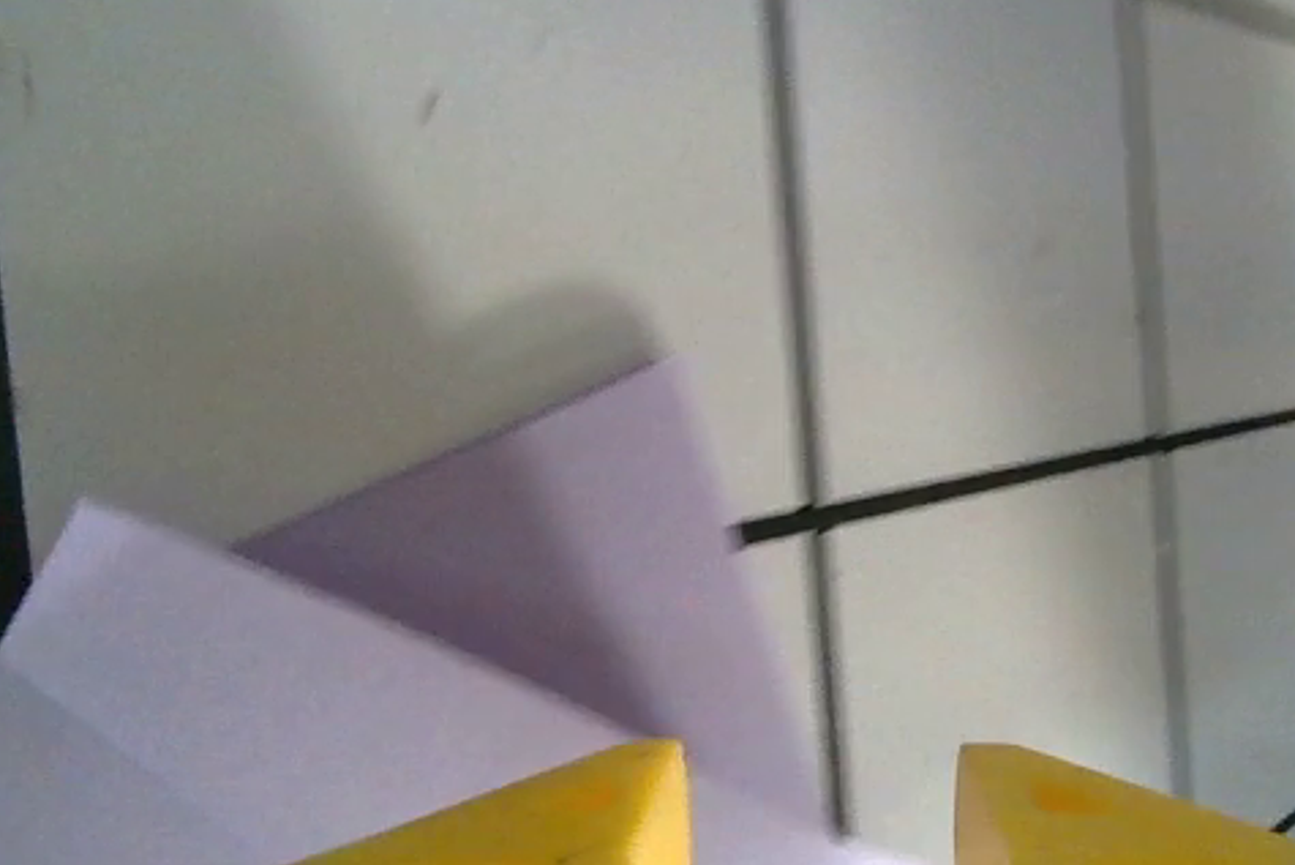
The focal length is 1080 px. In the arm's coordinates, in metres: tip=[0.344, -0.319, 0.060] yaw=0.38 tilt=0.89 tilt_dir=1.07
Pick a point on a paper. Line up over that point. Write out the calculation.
Paper: pixel (429, 656)
Where the gripper would land: (523, 700)
Error right in the picture ≈ -0.012 m
Error up in the picture ≈ 0.007 m
Picture right, in the arm's axes = (cos(yaw), sin(yaw)) = (cos(0.38), sin(0.38)) = (0.929, 0.371)
Picture up, in the arm's axes = (-sin(yaw), cos(yaw)) = (-0.371, 0.929)
Move = error right × picture right + error up × picture up = -0.012 × (0.929, 0.371) + 0.007 × (-0.371, 0.929) = (-0.014, 0.002) m
Target = tip + move = (0.344, -0.319) + (-0.014, 0.002) = (0.330, -0.317) m
Distance to move = √((-0.014)² + 0.002²) = 0.014 m
Lined up before moving (within 0.02 m)? 0.014 < 0.02, so yes
